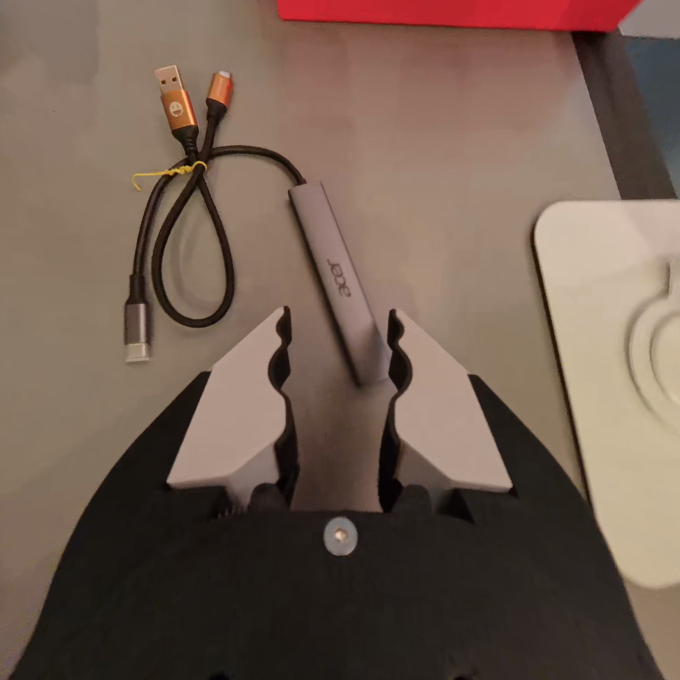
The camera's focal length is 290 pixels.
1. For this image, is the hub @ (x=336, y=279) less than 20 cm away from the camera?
Yes.
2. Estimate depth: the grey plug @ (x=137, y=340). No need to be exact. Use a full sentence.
Relative to the camera, the grey plug @ (x=137, y=340) sits at a depth of 14 cm.
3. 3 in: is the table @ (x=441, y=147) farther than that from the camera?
Yes.
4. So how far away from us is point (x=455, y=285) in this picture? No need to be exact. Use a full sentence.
From the viewpoint of this photo, point (x=455, y=285) is 18 cm away.
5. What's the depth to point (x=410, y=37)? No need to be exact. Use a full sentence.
Point (x=410, y=37) lies at roughly 21 cm from the camera.
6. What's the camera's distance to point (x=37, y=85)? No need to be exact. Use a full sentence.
The distance between the lens and point (x=37, y=85) is 17 cm.
